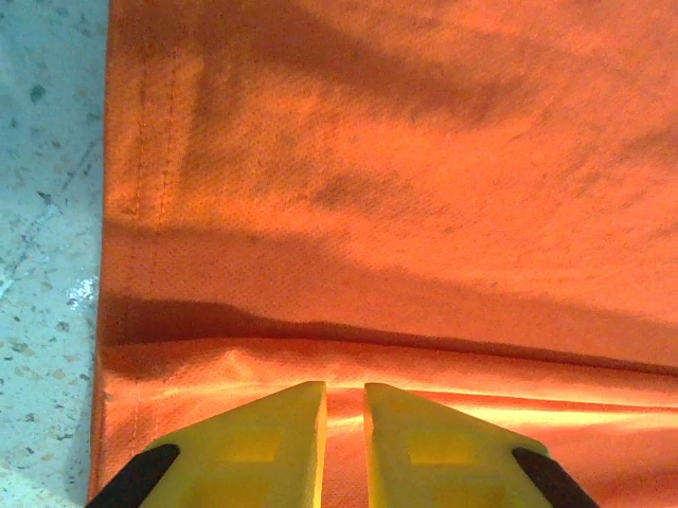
Of the spot at <636, 93> and the spot at <345, 66>, the one sitting further away is the spot at <636, 93>.
Looking through the camera, the spot at <124, 52> is about 0.101 m away.
Seen from the camera, of the spot at <569, 338> and the spot at <160, 278> the further one is the spot at <569, 338>.
The spot at <624, 245> appears at a camera distance of 0.164 m.
The distance from the camera to the spot at <396, 420> is 0.071 m.
distance from the spot at <569, 338> to the spot at <636, 93> is roughly 0.098 m
